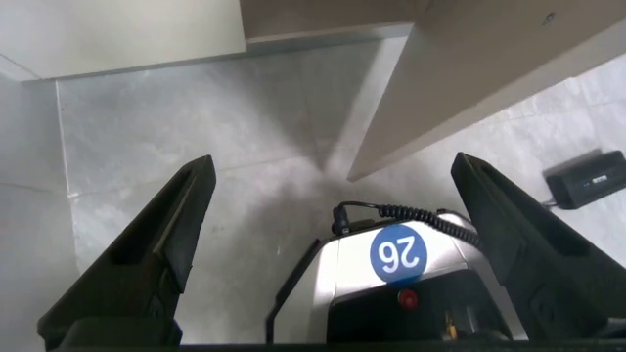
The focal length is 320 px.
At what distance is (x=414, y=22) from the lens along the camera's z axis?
720 mm

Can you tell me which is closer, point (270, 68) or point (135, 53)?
point (135, 53)

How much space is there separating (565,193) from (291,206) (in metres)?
0.70

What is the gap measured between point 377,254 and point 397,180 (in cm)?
32.9

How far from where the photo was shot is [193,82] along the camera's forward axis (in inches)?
29.79

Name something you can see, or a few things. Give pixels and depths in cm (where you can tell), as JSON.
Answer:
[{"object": "door", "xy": [469, 88]}, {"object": "floor", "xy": [245, 147], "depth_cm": 75.9}]

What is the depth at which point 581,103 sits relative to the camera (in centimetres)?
90.6

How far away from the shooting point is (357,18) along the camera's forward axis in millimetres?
713

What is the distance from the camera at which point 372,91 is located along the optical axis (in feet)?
2.69

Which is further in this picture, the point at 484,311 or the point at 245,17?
the point at 245,17

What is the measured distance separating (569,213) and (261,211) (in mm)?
808

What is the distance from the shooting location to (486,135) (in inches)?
33.46

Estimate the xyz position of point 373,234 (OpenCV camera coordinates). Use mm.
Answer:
(98, 85, 514)

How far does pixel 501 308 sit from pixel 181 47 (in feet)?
2.30

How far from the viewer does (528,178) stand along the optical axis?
0.85 metres

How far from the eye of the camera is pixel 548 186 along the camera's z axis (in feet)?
2.78

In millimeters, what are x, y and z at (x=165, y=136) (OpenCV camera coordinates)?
(-340, -104, 738)
